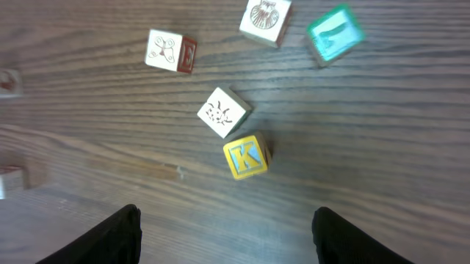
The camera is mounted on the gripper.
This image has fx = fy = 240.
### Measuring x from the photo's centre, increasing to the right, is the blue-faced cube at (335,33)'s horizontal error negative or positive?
positive

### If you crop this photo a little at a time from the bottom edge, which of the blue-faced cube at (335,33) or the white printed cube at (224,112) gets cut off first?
the white printed cube

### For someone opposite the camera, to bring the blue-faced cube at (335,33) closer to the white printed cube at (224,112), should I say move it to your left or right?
right

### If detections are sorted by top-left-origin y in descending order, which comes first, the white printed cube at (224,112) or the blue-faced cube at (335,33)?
the white printed cube

